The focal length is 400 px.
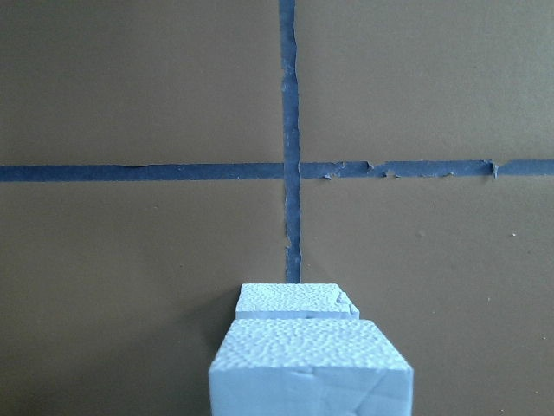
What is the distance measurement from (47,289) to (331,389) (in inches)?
7.81

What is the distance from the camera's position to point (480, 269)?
25.4 cm

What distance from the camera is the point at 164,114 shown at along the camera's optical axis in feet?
0.801

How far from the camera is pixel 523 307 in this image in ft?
0.839

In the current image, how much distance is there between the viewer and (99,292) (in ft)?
0.811

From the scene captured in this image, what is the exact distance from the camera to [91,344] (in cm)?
24.9

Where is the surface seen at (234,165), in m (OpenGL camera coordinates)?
(-0.026, 0.027, -0.246)

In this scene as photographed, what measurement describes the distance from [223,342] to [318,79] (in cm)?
16.8

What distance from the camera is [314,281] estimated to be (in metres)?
0.251

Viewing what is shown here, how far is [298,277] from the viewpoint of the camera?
0.822 feet

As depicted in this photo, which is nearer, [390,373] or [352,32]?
[390,373]

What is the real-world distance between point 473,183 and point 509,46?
8.8cm

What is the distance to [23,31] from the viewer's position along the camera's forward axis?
0.240 m

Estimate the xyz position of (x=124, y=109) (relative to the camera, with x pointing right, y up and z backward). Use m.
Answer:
(-0.093, 0.061, -0.243)

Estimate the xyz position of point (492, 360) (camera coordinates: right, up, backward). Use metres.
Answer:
(0.138, -0.097, -0.256)

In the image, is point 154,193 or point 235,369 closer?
point 235,369

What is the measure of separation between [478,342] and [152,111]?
0.250 meters

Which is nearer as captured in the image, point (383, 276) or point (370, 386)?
point (370, 386)

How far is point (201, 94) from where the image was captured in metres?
0.244

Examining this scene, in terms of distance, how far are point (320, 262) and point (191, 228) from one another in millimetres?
83

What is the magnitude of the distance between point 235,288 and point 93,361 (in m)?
0.100
